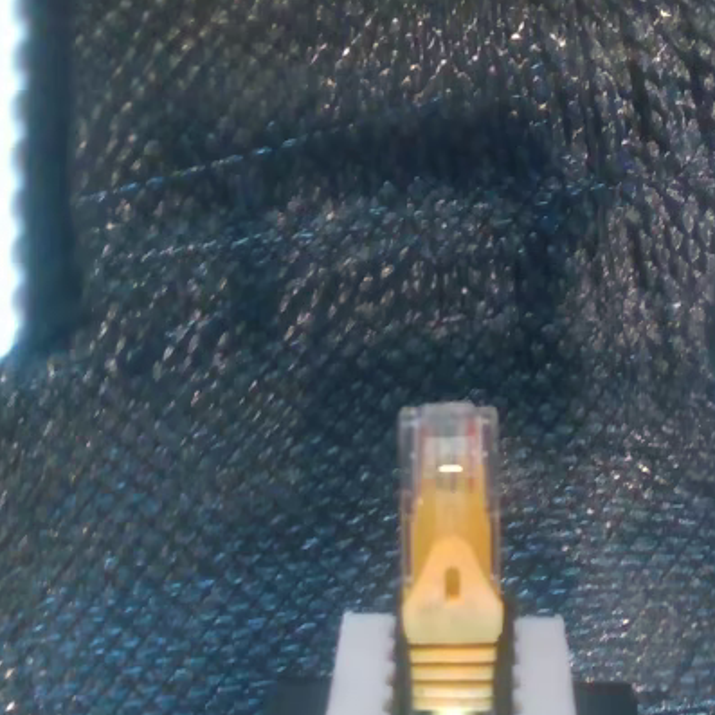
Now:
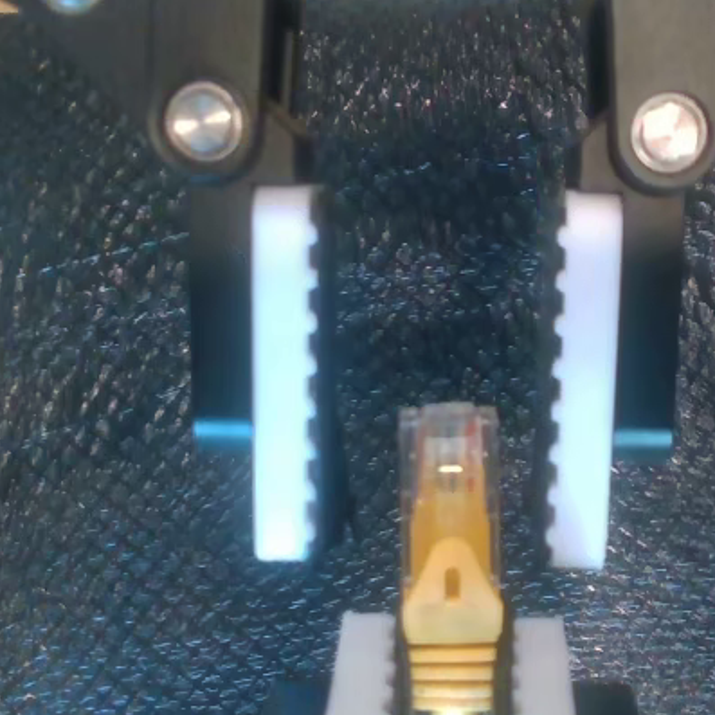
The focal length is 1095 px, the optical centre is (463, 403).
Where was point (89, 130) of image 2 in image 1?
[95, 65]
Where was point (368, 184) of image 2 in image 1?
[379, 116]
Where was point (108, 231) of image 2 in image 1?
[116, 167]
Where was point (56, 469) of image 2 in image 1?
[64, 409]
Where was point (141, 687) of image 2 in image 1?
[152, 628]
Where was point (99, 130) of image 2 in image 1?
[106, 65]
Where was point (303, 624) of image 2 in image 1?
[316, 563]
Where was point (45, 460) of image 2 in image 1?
[53, 400]
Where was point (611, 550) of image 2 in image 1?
[628, 486]
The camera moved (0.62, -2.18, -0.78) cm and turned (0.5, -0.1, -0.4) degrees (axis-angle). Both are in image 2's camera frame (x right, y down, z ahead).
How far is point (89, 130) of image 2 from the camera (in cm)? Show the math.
Match in image 1: (95, 65)
Lens distortion: small
Without the rotation = (95, 65) rotated by (-0.5, 0.1, 0.4) degrees = (100, 73)
Shift in y = 73 - 130 = -57 px
Pixels from centre = 73 - 403 = -330 px
Depth = (focal length * move down - pixels from centre * move ahead) / shift = (1095 * (-2.18) - (-330) * (-0.78)) / (-57) = (-2387.1 - 257.4) / (-57) = -2644.5 / (-57) = 46.4 cm
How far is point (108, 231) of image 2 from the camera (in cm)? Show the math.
Match in image 1: (116, 167)
Lens distortion: small
Without the rotation = (116, 167) rotated by (-0.5, 0.1, 0.4) degrees = (120, 175)
Shift in y = 175 - 231 = -56 px
Pixels from centre = 175 - 403 = -228 px
Depth = (focal length * move down - pixels from centre * move ahead) / shift = (1095 * (-2.18) - (-228) * (-0.78)) / (-56) = (-2387.1 - 177.84) / (-56) = -2564.94 / (-56) = 45.8 cm
